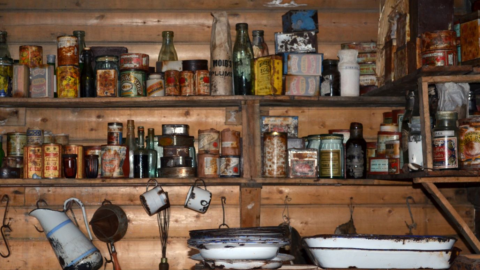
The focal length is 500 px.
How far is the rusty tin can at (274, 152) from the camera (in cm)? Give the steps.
Edge pixels: (275, 131), (275, 177)
Physical size: about 17.2 cm
Apparent size = 177 - 131 = 46 px
Depth = focal length * physical size / apparent size = 500 * 17.2 / 46 = 187.0 cm
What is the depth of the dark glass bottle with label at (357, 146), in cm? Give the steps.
Edge pixels: (356, 122), (356, 178)
Physical size: about 21.4 cm
Apparent size = 178 - 122 = 56 px
Depth = focal length * physical size / apparent size = 500 * 21.4 / 56 = 191.1 cm
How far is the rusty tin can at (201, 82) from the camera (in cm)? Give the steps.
Edge pixels: (202, 69), (202, 95)
Physical size: about 9.5 cm
Apparent size = 95 - 69 = 26 px
Depth = focal length * physical size / apparent size = 500 * 9.5 / 26 = 182.7 cm
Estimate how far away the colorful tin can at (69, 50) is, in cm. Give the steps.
Edge pixels: (67, 35), (67, 65)
Physical size: about 11.4 cm
Apparent size = 65 - 35 = 30 px
Depth = focal length * physical size / apparent size = 500 * 11.4 / 30 = 190.0 cm
